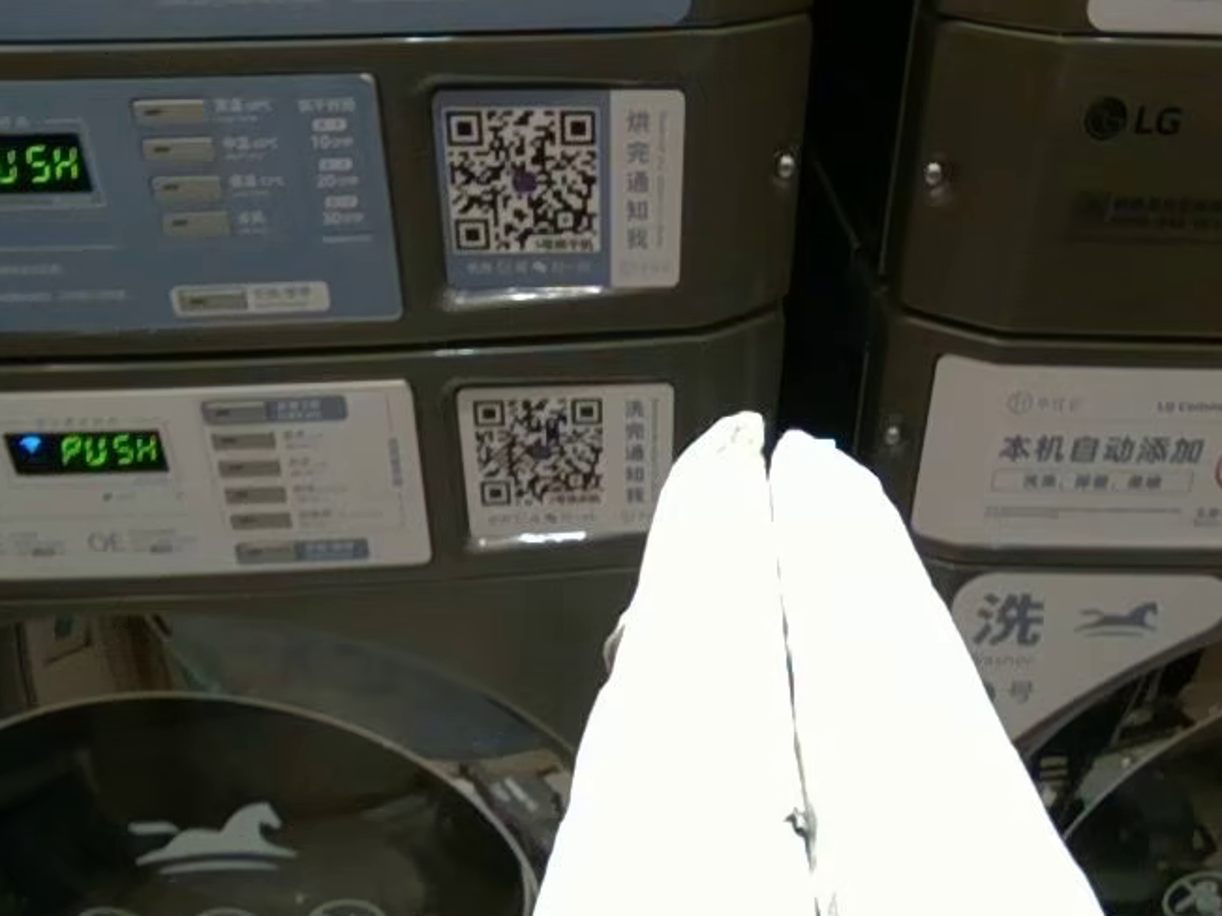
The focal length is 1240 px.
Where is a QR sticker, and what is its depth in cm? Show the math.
Pixel: (524, 149)
Edges: (447, 181), (601, 181)
Size in the image = 601 − 447 = 154 px
True size ≈ 6.3 cm
Depth = focal length × true size / size in the image = 1240 × 6.3 / 154 = 50.7 cm
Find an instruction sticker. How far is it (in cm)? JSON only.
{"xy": [1132, 458], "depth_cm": 59.9}
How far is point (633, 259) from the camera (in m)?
0.530
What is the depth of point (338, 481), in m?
0.582
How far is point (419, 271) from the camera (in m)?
0.523
